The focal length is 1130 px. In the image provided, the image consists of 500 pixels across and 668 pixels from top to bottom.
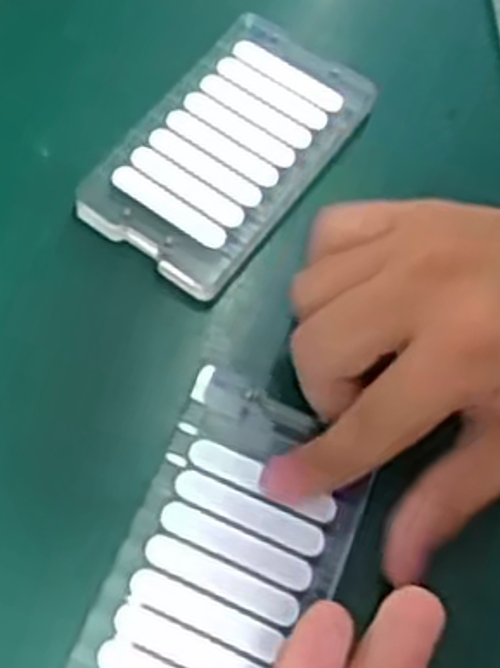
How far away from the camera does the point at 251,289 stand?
0.434 metres

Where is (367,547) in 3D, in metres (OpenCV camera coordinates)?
(0.037, 0.068, 0.388)

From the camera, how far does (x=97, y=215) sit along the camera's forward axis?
432 mm

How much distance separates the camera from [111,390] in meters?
0.414

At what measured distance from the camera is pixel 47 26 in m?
0.472

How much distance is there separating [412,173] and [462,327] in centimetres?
13.8

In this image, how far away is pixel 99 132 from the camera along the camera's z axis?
45.2 centimetres

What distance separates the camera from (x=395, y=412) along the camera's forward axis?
1.209 ft

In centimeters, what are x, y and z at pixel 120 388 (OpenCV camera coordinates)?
(-4.7, 2.0, 41.4)

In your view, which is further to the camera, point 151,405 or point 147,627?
point 151,405

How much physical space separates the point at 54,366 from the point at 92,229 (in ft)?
0.192

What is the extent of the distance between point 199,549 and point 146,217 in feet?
0.417

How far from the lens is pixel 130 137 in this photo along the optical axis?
447 millimetres

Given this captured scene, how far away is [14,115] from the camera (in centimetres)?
45.5

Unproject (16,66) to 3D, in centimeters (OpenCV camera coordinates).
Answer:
(-9.9, -11.3, 46.5)

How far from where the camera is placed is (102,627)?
0.368 meters

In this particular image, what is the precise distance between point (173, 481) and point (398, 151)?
0.576 feet

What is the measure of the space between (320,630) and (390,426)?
7.5cm

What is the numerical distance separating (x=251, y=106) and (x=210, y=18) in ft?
0.177
